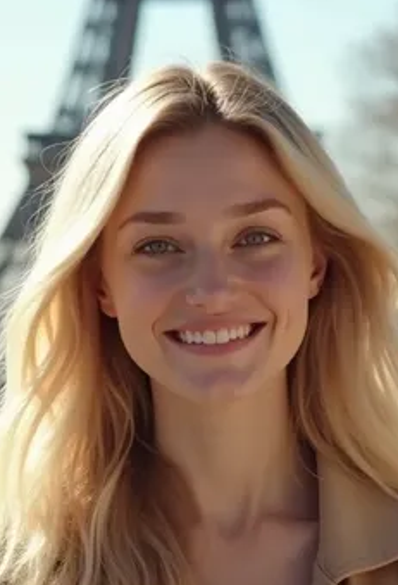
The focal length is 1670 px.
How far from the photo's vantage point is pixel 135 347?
2.25 m

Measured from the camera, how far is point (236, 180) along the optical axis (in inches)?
87.0

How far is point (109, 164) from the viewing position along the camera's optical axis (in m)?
2.24

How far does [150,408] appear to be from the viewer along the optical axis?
2497 millimetres

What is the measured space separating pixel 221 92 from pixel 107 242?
26cm

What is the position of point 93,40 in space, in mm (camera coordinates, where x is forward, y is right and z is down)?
(42327, -2659, -6365)

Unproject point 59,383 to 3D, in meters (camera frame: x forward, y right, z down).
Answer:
(2.41, -0.20, 0.13)

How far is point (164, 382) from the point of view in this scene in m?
2.24

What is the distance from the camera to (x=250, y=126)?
2.24 meters

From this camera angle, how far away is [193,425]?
2.34 m

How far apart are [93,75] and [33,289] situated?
4025 cm

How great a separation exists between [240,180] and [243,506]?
47 centimetres

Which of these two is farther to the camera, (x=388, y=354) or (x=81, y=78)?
(x=81, y=78)

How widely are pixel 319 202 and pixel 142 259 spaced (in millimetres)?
250

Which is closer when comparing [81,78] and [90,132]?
[90,132]

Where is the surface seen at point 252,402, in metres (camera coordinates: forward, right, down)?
(2.33, 0.07, 0.15)

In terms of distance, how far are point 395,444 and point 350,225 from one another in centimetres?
32

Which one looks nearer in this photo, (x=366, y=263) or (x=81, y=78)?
(x=366, y=263)

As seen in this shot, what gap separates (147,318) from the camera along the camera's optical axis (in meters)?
2.23

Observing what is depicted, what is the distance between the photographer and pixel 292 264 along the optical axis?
7.35 ft

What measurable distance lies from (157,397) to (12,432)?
211 mm
